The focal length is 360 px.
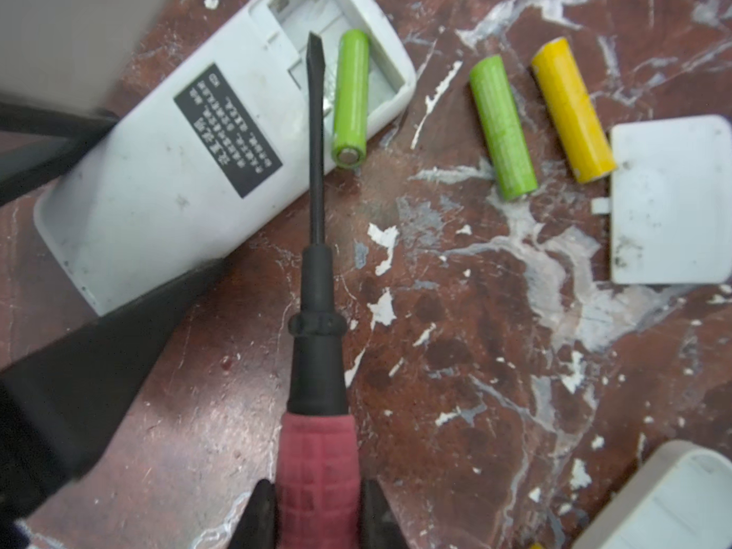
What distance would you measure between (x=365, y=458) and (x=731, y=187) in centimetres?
14.1

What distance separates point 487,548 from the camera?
127 millimetres

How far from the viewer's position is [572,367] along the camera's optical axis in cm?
13.1

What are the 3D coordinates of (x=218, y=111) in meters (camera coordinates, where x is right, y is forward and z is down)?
(-0.047, 0.109, -0.048)

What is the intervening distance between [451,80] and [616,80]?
5.4 cm

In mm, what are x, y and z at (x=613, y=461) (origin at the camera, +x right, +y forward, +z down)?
(81, 130, 59)

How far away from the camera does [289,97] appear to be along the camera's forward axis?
11.1cm

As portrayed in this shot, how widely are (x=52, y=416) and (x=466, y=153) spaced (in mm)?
134

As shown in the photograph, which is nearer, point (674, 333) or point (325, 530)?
point (325, 530)

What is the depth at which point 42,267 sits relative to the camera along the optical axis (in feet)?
0.414

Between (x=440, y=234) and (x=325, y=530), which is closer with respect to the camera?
(x=325, y=530)

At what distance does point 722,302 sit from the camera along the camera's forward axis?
13.4cm

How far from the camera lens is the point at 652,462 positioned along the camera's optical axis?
12.4cm

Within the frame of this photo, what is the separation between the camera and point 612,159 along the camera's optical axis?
12.6 cm

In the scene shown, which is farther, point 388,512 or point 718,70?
point 718,70

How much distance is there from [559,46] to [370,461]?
0.467 feet

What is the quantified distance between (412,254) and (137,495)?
13.6 cm

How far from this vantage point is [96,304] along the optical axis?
4.40 inches

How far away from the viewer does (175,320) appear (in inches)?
3.40

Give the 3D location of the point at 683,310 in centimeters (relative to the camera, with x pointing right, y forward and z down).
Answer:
(10.1, 13.4, 1.2)

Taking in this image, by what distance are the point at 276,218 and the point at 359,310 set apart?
0.044m
